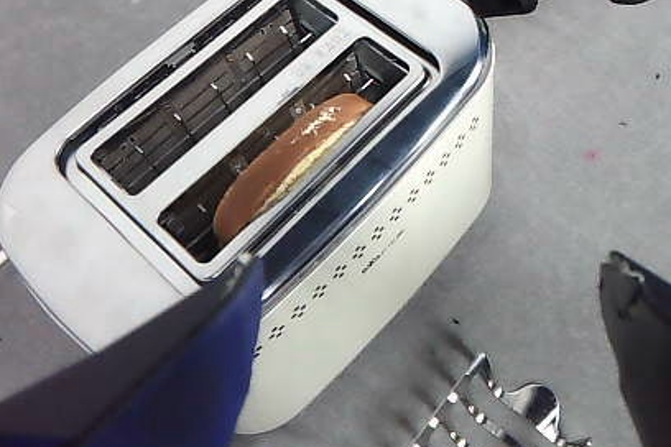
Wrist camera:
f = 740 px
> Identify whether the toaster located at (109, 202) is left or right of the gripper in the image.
Left.
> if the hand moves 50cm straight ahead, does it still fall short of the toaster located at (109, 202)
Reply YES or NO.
NO
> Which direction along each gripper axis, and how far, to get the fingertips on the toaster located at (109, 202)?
15.4cm left, 8.6cm down, 20.7cm forward.
